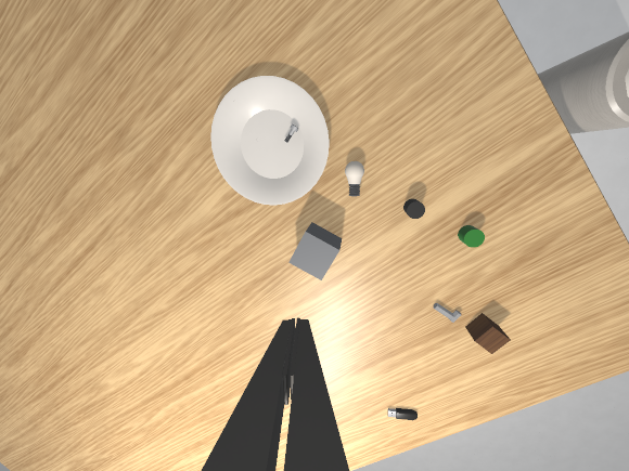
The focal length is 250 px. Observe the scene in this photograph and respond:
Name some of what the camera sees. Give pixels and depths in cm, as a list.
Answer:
- bulb (354, 177): 28.5 cm
- cube (316, 251): 29.3 cm
- bolt (291, 132): 29.1 cm
- plate (262, 144): 30.7 cm
- hex key (447, 313): 32.9 cm
- cap (414, 208): 28.3 cm

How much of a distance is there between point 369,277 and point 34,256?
0.533 meters

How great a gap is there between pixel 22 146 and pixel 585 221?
730 millimetres

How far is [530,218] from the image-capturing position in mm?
287

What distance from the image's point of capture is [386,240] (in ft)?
1.055

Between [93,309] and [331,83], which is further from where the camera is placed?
[93,309]

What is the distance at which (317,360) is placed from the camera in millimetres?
92

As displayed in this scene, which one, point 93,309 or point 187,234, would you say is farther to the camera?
point 93,309

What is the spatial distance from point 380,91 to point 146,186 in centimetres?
32.5

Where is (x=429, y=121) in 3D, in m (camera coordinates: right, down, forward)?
(0.128, -0.126, 0.275)

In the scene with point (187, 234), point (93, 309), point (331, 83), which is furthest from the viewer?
point (93, 309)

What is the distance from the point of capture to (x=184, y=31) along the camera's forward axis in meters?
0.288

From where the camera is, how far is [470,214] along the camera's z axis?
0.972 ft

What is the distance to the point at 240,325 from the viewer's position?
1.302ft

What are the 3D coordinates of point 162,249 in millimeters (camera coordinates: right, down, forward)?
(-224, 21, 378)

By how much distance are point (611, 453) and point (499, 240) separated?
187.4cm

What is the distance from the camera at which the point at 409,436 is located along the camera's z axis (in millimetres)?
410

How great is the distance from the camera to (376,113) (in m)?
0.281
